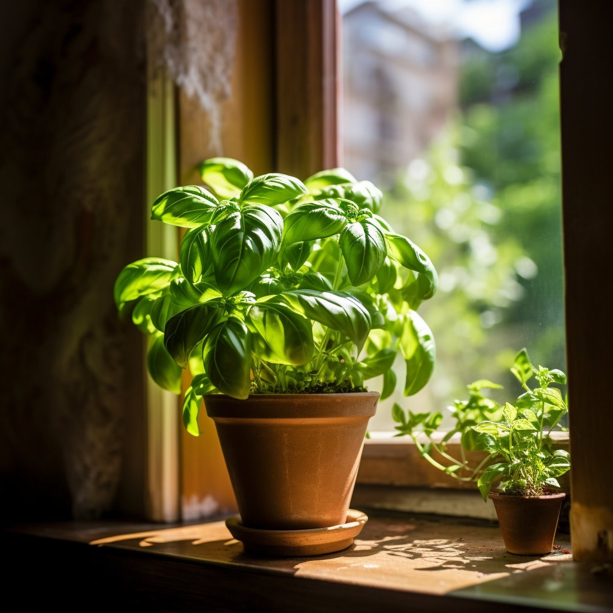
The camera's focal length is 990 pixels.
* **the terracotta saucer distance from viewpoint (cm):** 86
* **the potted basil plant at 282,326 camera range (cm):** 81
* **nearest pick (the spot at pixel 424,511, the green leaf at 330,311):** green leaf at 330,311
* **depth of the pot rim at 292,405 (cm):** 85
